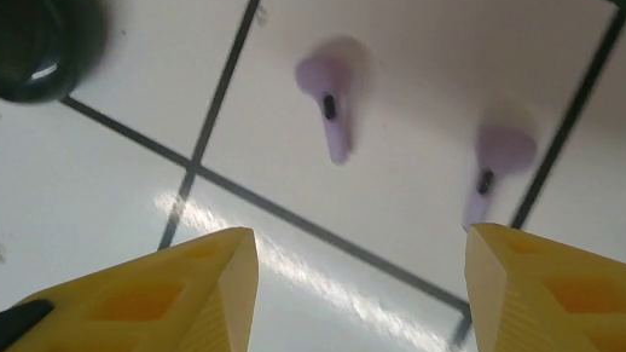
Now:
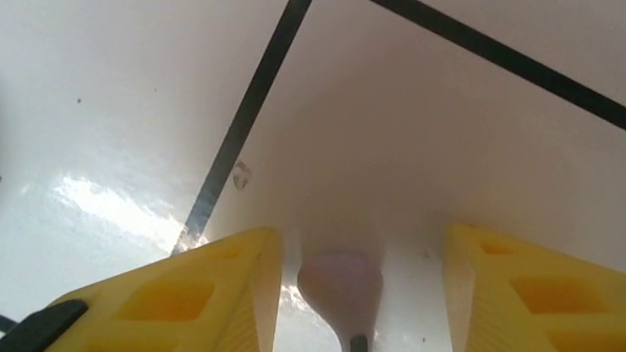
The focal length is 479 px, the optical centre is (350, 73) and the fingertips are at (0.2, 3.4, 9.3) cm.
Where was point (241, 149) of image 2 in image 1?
[259, 0]
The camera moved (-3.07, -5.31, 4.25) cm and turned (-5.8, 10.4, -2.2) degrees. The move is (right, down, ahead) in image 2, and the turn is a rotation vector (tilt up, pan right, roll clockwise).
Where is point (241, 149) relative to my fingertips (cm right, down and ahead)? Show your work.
In image 1: (259, 0)
Lens distortion: small
Without the rotation = (259, 0) rotated by (5.8, -10.4, 2.2) degrees = (166, -62)
Shift in y = -62 - 149 = -211 px
Pixels from centre = -62 - 73 = -135 px
Depth = (focal length * move down - pixels from centre * move ahead) / shift = (479 * (-5.31) - (-135) * 4.25) / (-211) = (-2543.49 - (-573.75)) / (-211) = -1969.74 / (-211) = 9.3 cm
Right of the camera = (x - centre x) * depth / focal length = (241 - 350) * 9.3 / 479 = -2.1 cm
Down from the camera = (y - centre y) * depth / focal length = (149 - 73) * 9.3 / 479 = 1.5 cm
From the fingertips = (right, down, depth) - fingertips = (-2.1, 1.5, 9.3) - (0.2, 3.4, 9.3) = (-2.3, -1.9, 0.0) cm
Between the fingers? no
